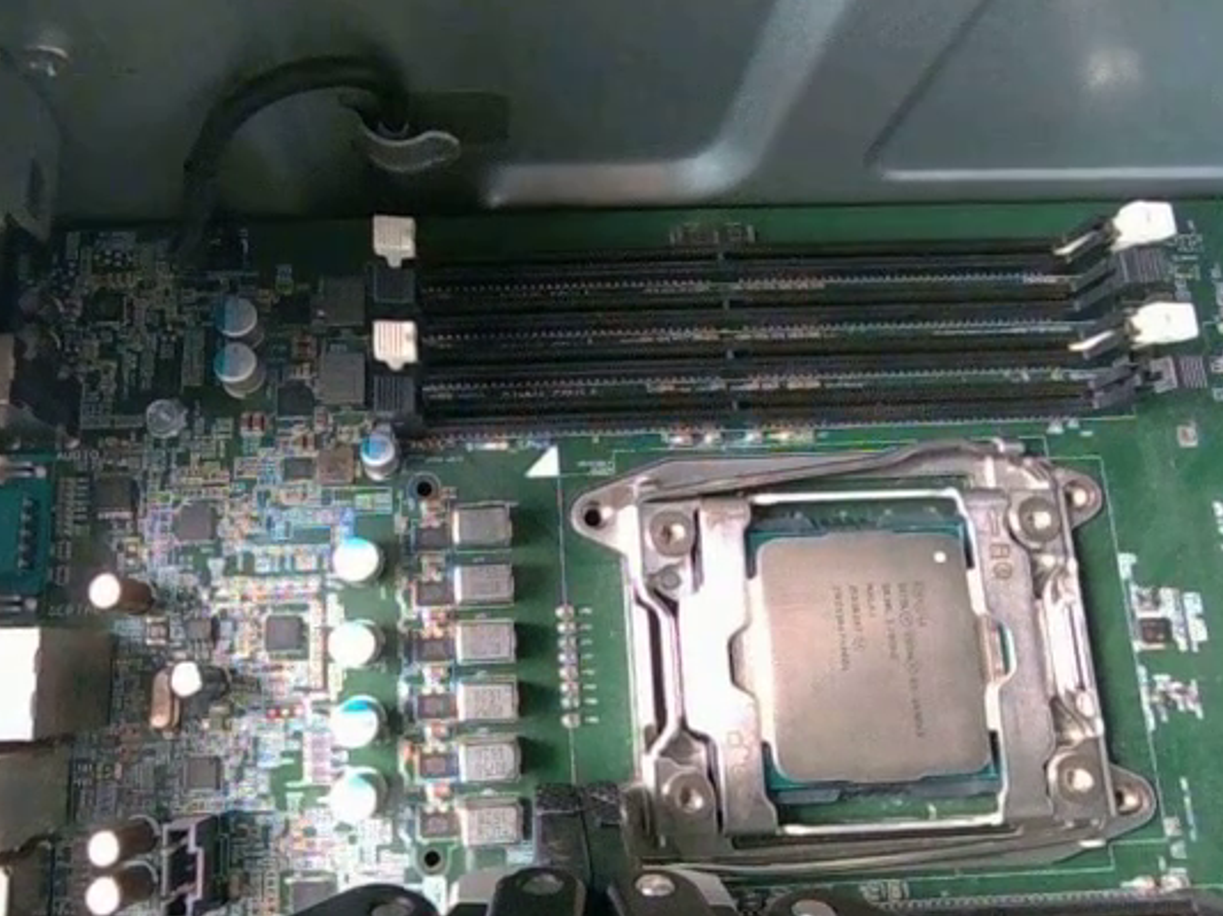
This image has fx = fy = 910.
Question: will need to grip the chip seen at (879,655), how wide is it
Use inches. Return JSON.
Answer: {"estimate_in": 1.7}

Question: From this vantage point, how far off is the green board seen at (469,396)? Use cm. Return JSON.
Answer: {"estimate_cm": 17.6}

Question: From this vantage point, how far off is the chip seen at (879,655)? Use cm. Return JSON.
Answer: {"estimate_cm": 16.1}

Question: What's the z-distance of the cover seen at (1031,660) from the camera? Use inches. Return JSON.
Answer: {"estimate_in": 6.4}

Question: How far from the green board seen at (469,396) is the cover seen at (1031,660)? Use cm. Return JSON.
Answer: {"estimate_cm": 11.4}

